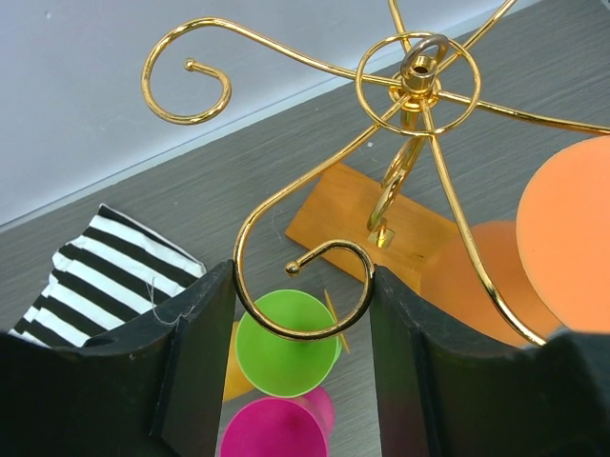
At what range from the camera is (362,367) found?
1.429 feet

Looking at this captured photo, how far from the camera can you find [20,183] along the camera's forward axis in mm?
513

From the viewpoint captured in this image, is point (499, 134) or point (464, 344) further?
point (499, 134)

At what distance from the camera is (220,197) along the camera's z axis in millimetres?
521

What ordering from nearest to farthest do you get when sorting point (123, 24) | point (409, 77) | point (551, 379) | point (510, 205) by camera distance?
point (551, 379), point (409, 77), point (123, 24), point (510, 205)

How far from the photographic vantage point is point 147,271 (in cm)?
49.4

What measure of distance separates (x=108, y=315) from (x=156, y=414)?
487 millimetres

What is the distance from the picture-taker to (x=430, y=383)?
0.066 metres

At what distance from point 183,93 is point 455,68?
380mm

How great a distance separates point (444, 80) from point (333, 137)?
0.587 feet

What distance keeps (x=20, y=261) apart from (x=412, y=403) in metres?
0.637

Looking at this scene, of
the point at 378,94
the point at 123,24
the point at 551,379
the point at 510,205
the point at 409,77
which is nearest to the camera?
the point at 551,379

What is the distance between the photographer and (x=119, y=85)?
43.6 cm

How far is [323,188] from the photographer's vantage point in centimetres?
48.4

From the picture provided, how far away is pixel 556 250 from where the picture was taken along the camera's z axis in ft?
0.398

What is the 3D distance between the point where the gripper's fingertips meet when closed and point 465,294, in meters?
0.113

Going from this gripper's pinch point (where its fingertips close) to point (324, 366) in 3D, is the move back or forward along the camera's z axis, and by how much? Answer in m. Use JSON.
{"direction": "forward", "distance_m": 0.142}

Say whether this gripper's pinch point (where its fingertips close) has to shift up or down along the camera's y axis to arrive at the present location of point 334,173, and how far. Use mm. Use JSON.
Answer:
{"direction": "up", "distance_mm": 90}

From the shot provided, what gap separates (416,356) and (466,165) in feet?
1.536

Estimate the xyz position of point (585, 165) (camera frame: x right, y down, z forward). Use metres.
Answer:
(0.097, -0.023, 0.128)

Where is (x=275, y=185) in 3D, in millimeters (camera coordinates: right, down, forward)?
(-40, -62, 515)

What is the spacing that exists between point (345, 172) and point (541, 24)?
367 millimetres

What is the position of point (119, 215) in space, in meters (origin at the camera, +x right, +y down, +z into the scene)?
(-0.260, -0.020, 0.519)

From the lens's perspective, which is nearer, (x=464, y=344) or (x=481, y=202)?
(x=464, y=344)

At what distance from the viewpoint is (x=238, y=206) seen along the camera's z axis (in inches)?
20.23

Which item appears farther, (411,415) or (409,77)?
(409,77)

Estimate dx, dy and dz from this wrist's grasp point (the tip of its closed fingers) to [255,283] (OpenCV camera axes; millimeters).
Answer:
(-61, 51, 331)
